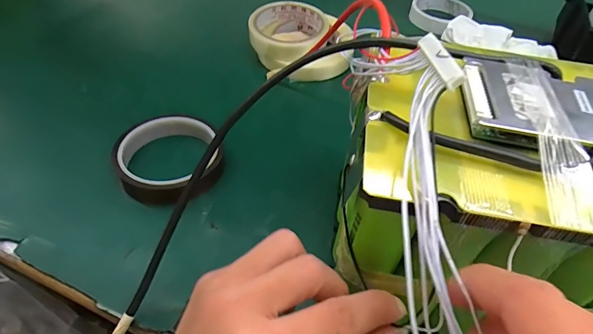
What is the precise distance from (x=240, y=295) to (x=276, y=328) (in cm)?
2.4

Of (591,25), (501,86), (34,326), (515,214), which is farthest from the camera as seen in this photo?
(34,326)

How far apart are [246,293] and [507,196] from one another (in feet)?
0.404

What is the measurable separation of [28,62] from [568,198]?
74.6cm

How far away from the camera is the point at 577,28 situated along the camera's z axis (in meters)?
0.465

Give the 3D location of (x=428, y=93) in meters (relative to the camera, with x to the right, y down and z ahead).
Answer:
(0.060, -0.033, 0.169)

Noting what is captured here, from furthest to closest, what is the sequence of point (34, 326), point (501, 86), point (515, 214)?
point (34, 326) → point (501, 86) → point (515, 214)

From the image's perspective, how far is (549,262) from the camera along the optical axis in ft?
0.552

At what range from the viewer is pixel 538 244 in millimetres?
162

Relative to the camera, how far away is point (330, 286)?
18.7 cm

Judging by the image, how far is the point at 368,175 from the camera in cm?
16.5

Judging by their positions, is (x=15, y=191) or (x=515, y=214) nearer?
(x=515, y=214)

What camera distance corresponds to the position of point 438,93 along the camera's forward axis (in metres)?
0.166

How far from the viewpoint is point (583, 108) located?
187 mm

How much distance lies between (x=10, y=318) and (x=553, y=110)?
66.5cm

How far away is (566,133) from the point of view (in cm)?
17.2

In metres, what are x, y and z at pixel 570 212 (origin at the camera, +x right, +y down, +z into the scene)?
(0.113, 0.019, 0.153)

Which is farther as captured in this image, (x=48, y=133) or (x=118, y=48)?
(x=118, y=48)

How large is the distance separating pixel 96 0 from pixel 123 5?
1.60 inches

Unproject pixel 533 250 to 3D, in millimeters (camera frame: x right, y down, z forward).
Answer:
(103, 36, 164)

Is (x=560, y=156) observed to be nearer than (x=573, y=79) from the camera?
Yes

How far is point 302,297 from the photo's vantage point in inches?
7.13

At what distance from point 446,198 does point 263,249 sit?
0.312 feet
